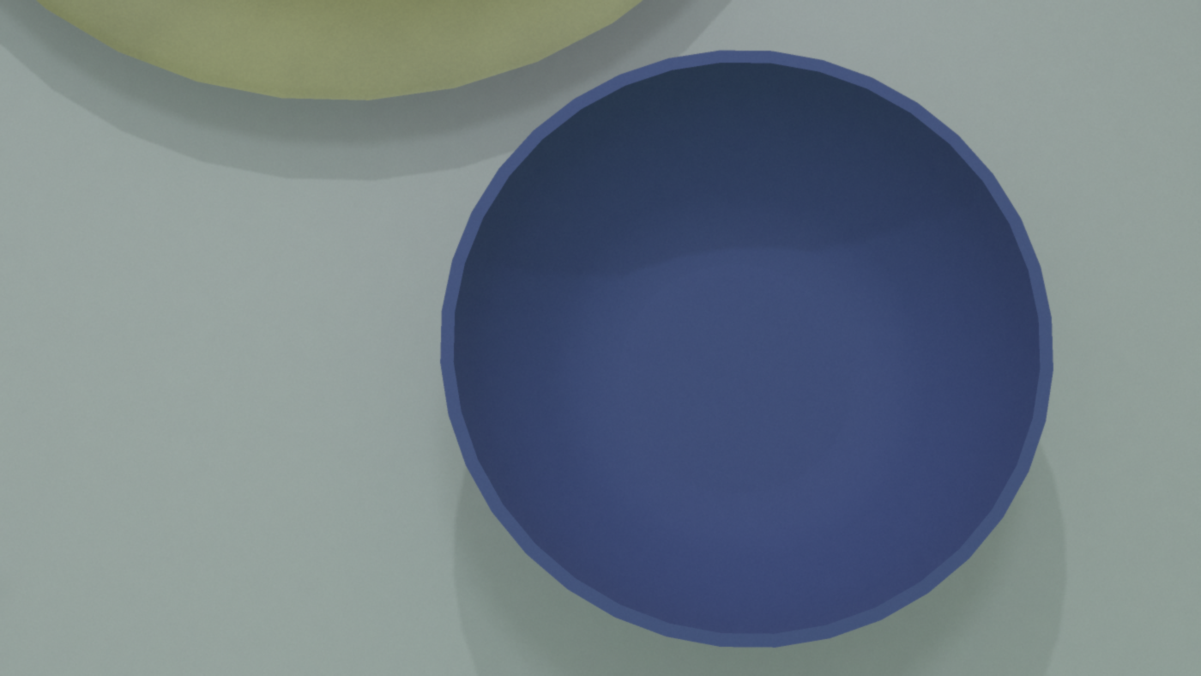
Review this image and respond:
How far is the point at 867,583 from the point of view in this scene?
54.2cm

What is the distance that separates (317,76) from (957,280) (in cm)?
16.1

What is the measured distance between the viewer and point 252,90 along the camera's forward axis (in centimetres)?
58.0

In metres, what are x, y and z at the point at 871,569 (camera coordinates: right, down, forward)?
(0.062, 0.053, 0.547)

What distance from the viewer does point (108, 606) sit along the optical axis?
569mm

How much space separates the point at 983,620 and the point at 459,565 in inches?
4.93

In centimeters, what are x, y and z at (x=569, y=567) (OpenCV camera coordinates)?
(-0.7, 5.1, 53.1)

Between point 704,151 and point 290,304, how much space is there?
10.8 centimetres

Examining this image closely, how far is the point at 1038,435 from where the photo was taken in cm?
53.5

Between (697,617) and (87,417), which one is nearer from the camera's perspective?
(697,617)

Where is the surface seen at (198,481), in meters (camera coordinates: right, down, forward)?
(-0.096, 0.034, 0.576)

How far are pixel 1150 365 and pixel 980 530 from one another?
0.082 meters

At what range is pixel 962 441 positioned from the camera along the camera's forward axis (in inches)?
21.94

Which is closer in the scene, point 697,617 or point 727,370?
point 697,617

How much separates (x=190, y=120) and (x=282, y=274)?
0.046 meters

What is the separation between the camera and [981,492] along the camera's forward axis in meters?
0.541

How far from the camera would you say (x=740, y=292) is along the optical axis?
0.584 meters

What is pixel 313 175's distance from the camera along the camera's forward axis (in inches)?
23.38

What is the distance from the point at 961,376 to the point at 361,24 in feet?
0.554

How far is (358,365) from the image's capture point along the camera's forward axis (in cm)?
58.3

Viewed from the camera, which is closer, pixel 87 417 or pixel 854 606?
pixel 854 606
